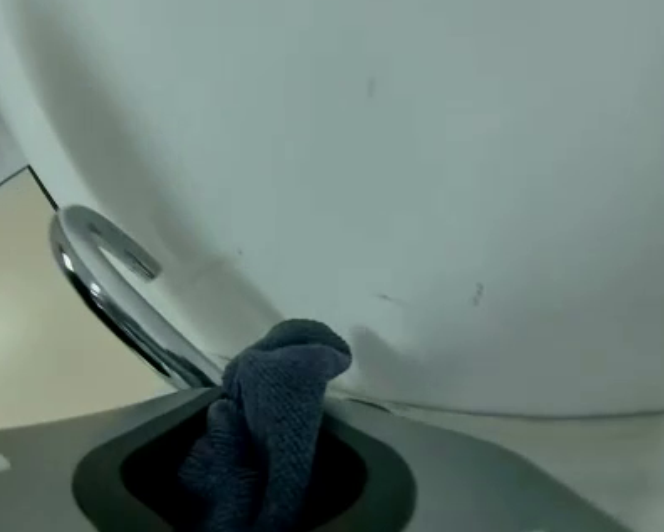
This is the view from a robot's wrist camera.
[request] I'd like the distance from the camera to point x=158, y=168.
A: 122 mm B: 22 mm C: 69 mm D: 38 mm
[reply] A
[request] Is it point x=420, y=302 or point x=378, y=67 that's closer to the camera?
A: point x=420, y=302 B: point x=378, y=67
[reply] B
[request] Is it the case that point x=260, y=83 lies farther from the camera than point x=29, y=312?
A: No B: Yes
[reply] A
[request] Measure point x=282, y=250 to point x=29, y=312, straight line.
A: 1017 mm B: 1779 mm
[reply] A
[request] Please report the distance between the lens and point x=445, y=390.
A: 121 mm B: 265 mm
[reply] A
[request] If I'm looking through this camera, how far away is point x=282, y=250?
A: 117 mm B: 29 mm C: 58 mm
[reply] A
